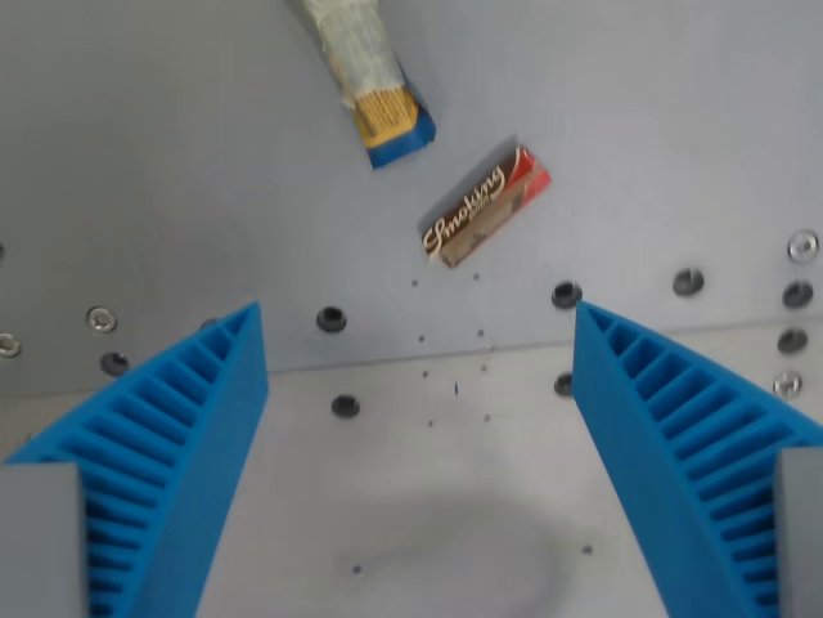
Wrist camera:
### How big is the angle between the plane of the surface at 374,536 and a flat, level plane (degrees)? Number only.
0

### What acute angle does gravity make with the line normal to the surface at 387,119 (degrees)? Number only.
17

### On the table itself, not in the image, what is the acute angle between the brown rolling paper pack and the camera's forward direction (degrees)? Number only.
47

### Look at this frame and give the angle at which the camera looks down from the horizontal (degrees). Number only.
65

